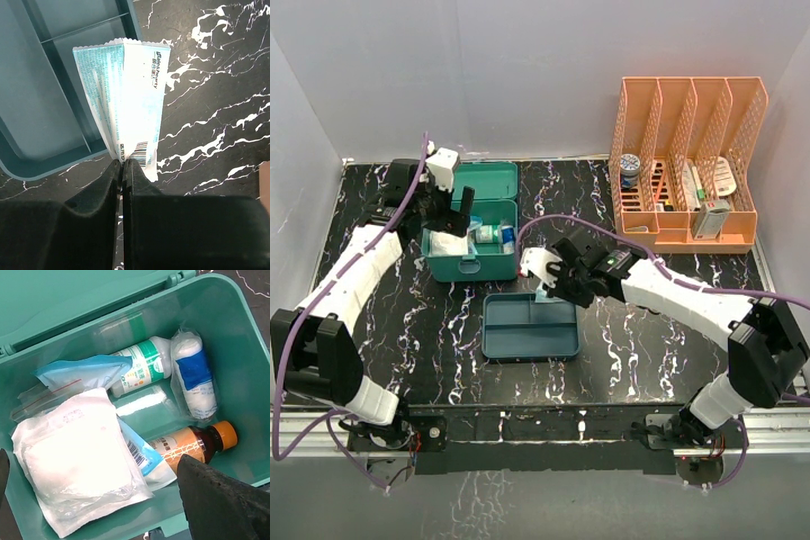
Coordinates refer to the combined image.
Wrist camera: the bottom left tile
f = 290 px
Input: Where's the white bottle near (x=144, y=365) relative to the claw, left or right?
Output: Right.
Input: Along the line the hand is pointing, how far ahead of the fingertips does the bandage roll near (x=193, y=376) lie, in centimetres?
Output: 13.0 cm.
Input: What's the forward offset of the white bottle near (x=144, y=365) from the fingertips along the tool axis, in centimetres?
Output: 14.6 cm.
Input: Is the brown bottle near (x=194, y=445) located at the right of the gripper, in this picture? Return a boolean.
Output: True
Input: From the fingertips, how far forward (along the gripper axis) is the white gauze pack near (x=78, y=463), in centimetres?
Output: 4.1 cm.
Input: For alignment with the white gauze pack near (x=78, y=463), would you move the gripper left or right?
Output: Left.
